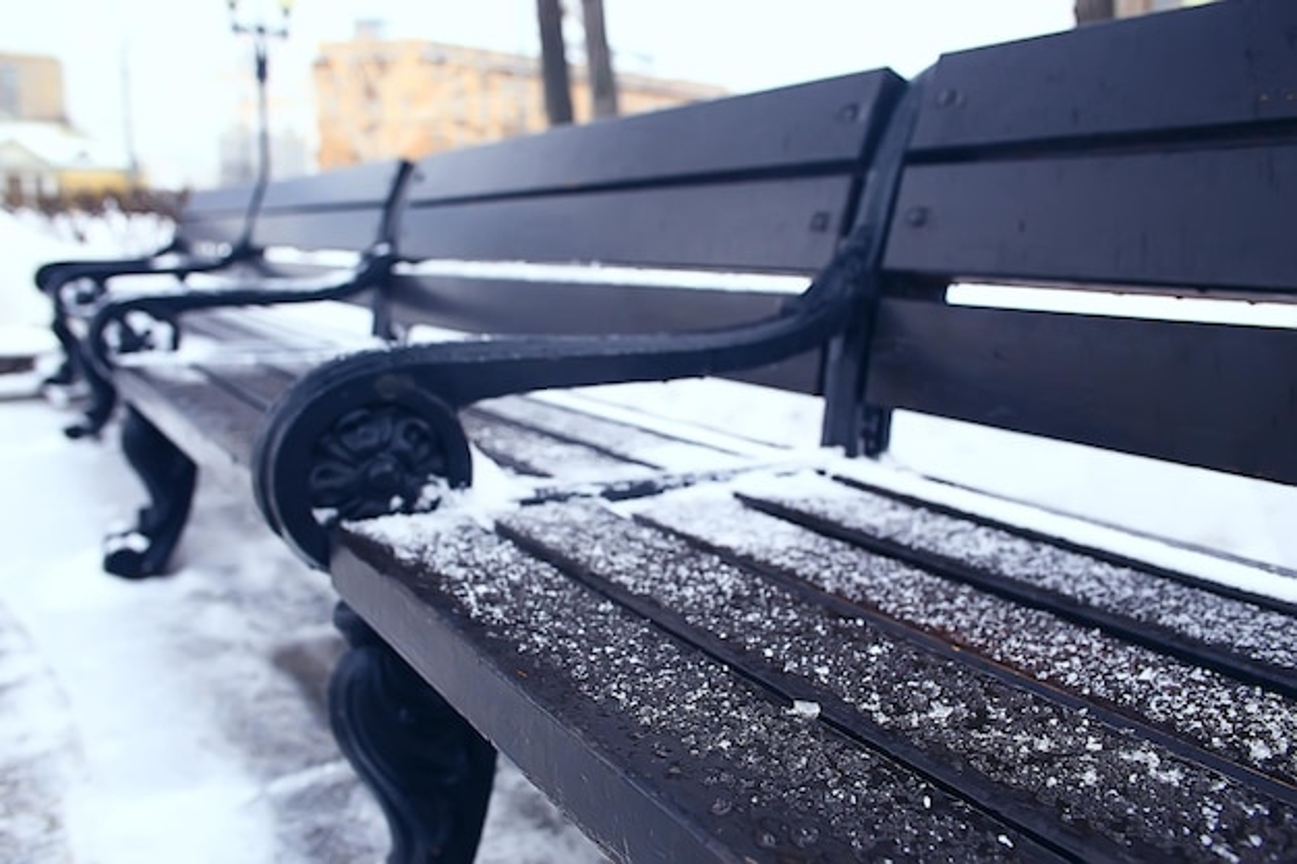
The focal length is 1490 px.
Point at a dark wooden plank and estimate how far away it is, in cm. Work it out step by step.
Location: (672, 141)
Opposite edges: (411, 191), (900, 88)
Apparent span = sqrt((900 - 411)^2 + (191 - 88)^2) = 500 px
Actual span: about 91.9 cm
Depth = focal length * actual span / apparent span = 1490 * 91.9 / 500 = 273.9 cm
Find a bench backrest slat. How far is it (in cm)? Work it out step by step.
Location: (645, 216)
Opposite edges: (396, 278), (865, 166)
Apparent span = sqrt((865 - 396)^2 + (278 - 166)^2) = 482 px
Actual span: about 91.5 cm
Depth = focal length * actual span / apparent span = 1490 * 91.5 / 482 = 282.9 cm
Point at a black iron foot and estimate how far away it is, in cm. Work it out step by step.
Location: (162, 502)
Opposite edges: (141, 577), (160, 434)
Apparent span = sqrt((160 - 141)^2 + (577 - 434)^2) = 144 px
Actual span: about 31.5 cm
Depth = focal length * actual span / apparent span = 1490 * 31.5 / 144 = 325.9 cm
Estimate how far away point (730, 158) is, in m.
2.659
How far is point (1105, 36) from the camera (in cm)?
214.7
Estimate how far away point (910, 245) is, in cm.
239.1
